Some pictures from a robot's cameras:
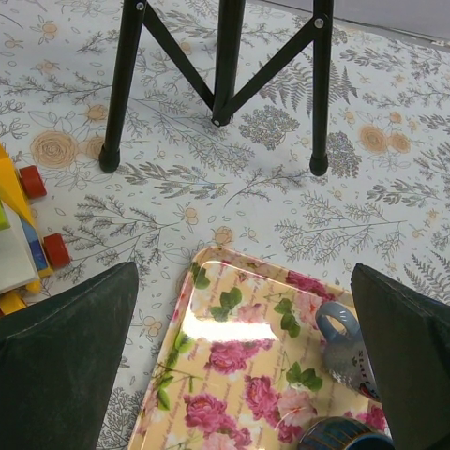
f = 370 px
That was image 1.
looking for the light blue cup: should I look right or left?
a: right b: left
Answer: a
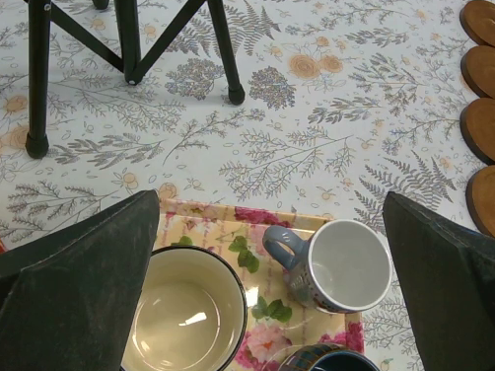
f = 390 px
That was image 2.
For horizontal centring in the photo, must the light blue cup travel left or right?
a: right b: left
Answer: b
